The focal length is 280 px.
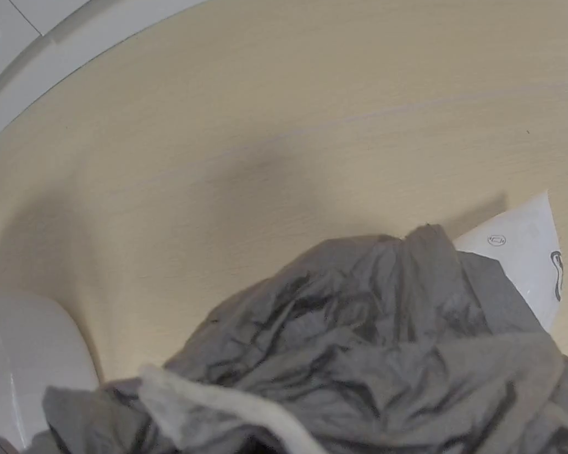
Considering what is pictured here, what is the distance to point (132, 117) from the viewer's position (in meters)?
0.29

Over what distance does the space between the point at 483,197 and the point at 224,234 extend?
7.16 inches

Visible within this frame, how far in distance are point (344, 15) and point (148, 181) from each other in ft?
0.81

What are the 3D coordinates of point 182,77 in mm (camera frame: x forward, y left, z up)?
(285, 115, 152)

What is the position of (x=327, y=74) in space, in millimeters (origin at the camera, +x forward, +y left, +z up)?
(225, -32, 130)

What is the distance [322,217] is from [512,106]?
176 mm

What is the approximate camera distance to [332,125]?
207 mm

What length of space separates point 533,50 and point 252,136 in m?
0.27

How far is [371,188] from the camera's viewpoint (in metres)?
0.18

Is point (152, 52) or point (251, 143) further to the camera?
point (152, 52)

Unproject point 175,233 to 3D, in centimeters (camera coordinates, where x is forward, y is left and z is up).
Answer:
(22.6, 8.4, -0.5)

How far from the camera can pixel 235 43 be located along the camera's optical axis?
27.8 centimetres

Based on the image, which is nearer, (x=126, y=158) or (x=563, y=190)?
(x=563, y=190)

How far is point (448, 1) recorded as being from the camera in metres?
0.21

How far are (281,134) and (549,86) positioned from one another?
236 millimetres

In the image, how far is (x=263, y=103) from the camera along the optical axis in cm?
23.6

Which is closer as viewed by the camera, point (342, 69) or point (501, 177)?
point (501, 177)

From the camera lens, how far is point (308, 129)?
213mm

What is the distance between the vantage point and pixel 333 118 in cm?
20.9

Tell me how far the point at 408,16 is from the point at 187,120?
0.24 metres

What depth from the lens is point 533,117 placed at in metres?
0.15

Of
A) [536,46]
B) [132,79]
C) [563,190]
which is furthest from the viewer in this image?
[132,79]

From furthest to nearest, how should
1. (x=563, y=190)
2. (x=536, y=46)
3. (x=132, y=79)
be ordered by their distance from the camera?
(x=132, y=79)
(x=536, y=46)
(x=563, y=190)
